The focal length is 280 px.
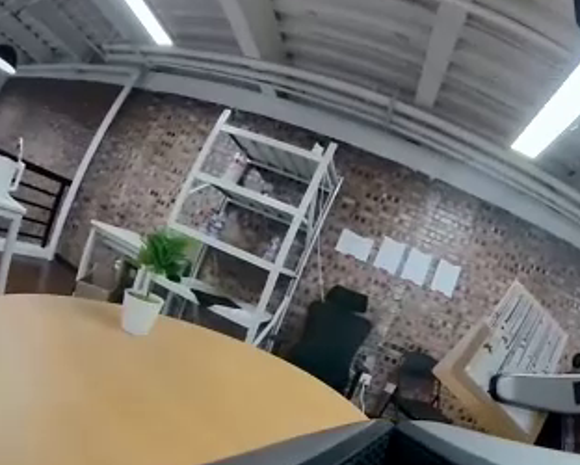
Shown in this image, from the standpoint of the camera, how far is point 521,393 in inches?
5.68

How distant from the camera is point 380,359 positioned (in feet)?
6.961

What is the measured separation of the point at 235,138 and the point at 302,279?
130.3 centimetres

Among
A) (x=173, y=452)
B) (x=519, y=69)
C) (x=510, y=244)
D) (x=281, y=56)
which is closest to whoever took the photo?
(x=173, y=452)

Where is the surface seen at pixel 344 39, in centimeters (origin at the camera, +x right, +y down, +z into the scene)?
(35.4, -162.7, 218.1)

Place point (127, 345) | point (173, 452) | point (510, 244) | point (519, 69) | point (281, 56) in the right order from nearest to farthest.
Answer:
point (173, 452) < point (127, 345) < point (519, 69) < point (510, 244) < point (281, 56)

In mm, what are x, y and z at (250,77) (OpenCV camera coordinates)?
(-434, -1459, 2669)

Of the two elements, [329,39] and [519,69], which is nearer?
[519,69]

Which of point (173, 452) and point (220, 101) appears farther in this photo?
point (220, 101)

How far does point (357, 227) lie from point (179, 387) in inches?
81.45

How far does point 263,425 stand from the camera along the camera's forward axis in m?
0.492

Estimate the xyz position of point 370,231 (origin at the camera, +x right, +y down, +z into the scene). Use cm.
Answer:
(68.6, -1.9, 237.5)

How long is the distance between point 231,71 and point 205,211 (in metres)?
1.348

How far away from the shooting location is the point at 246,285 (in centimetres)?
254.6

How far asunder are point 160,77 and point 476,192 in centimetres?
382.8

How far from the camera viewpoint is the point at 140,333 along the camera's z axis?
2.350 ft

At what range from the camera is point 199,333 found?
924 mm

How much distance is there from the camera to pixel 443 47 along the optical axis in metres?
1.425

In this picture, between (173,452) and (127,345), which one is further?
(127,345)

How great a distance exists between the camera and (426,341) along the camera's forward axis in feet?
6.702

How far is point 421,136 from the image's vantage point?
2.131 m

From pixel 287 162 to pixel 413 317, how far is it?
1688 mm

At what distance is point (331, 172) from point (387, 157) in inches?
24.31
